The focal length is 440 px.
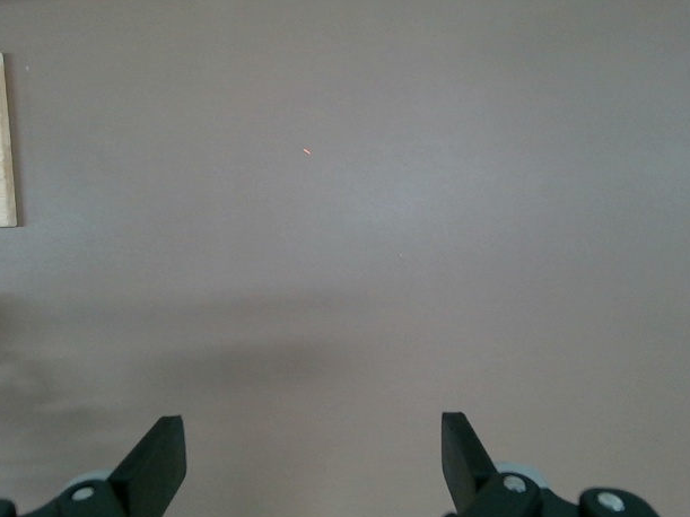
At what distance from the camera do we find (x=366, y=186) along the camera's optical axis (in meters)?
0.612

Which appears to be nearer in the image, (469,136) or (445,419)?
(445,419)

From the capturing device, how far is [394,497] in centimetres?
63.6

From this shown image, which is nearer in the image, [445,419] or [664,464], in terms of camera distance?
[445,419]

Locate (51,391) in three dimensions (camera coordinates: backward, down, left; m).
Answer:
(-0.625, 0.193, 0.427)

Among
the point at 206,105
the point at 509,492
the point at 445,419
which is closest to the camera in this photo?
the point at 509,492

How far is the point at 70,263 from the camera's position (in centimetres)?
61.5

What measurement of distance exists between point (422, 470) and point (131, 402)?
436mm

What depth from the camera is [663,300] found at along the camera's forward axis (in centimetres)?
62.2

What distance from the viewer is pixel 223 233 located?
61.4 centimetres

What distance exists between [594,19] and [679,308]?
42.4cm

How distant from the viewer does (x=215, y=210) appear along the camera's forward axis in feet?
2.009

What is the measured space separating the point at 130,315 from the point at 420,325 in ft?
1.361

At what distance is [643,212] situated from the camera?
0.616m

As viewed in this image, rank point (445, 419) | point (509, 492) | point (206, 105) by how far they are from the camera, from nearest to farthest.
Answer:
point (509, 492) → point (445, 419) → point (206, 105)

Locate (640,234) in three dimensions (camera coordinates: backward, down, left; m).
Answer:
(-0.617, -0.034, -0.420)

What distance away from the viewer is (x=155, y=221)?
61.3 centimetres

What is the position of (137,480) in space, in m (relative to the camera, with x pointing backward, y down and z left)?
(-0.114, 0.059, 0.055)

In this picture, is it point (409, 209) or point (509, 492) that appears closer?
point (509, 492)

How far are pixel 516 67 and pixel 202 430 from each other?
2.235 ft

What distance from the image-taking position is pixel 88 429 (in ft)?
2.061

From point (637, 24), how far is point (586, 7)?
74 millimetres

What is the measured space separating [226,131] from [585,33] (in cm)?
51.4
